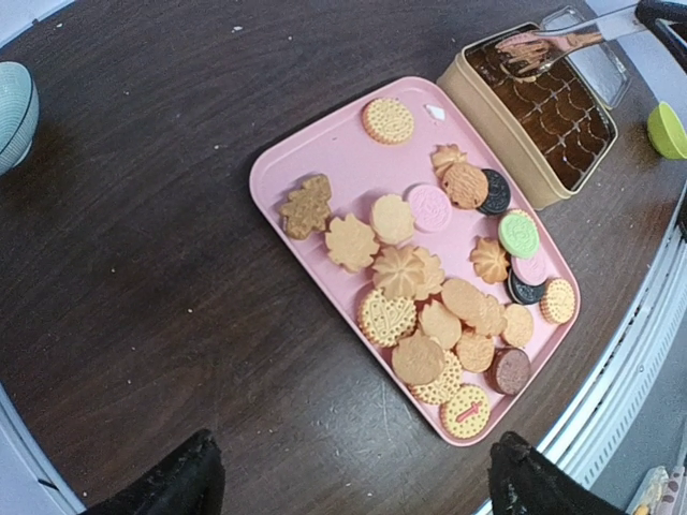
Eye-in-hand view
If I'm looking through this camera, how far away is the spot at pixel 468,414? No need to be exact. 29 cm
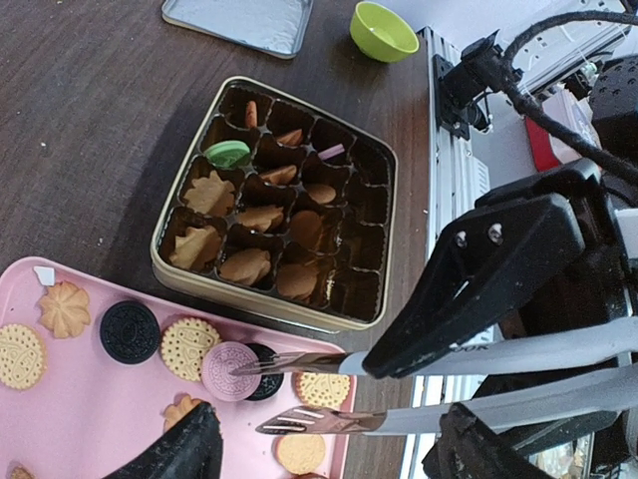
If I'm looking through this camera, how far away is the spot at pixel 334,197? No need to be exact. 29 cm
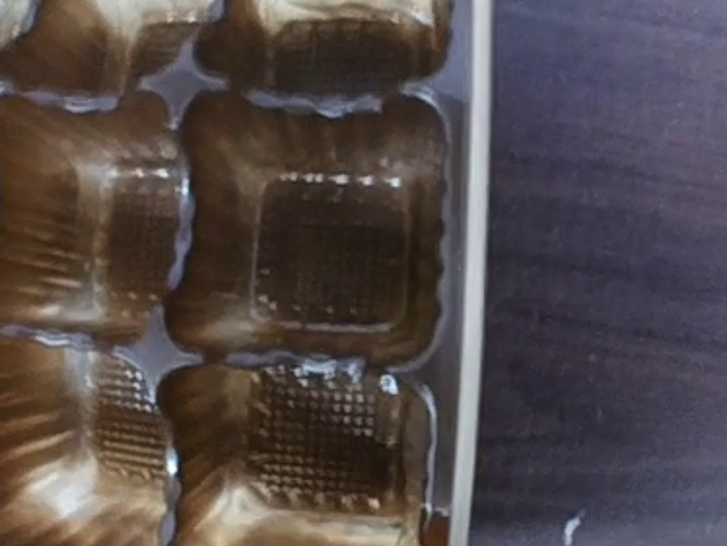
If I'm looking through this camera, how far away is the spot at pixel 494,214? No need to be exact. 15 cm
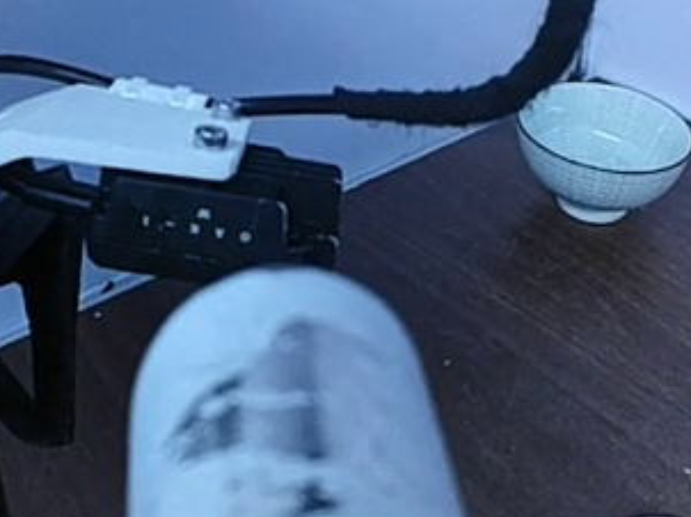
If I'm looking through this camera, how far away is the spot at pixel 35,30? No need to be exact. 38 cm
